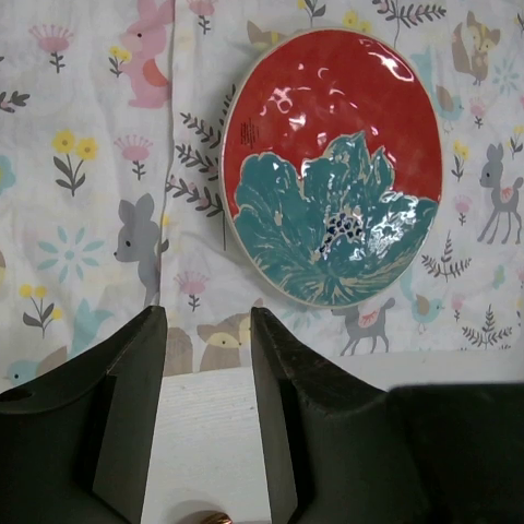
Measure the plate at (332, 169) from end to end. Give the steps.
True size: about 21.1 cm
Opposite edges: (331, 30), (331, 307)
Apparent size = 307 - 30 = 277 px
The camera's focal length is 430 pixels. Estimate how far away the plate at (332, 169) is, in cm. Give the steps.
Depth = focal length * true size / apparent size = 430 * 21.1 / 277 = 32.8 cm
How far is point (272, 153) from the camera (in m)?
0.320
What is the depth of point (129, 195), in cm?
29.1
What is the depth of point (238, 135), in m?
0.299
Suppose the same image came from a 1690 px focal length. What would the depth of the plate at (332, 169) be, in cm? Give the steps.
Depth = focal length * true size / apparent size = 1690 * 21.1 / 277 = 128.7 cm
